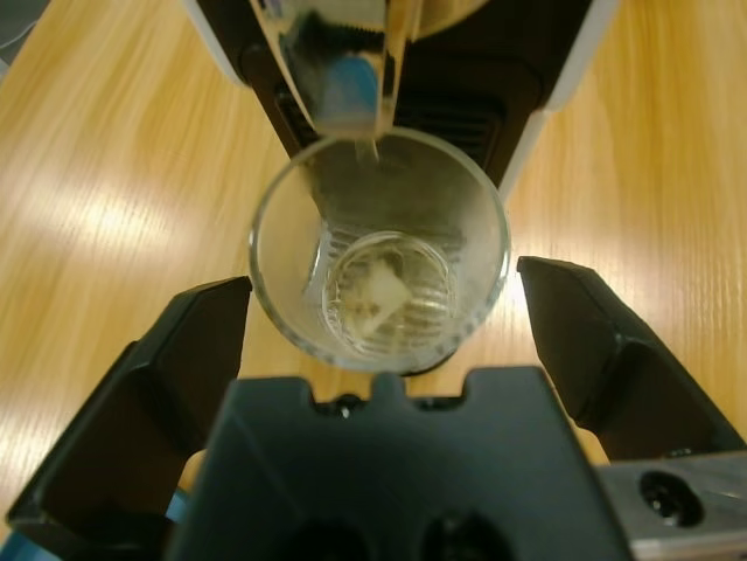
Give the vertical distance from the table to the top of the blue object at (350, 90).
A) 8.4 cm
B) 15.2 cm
B)
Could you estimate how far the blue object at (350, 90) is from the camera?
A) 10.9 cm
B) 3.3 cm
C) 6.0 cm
C)
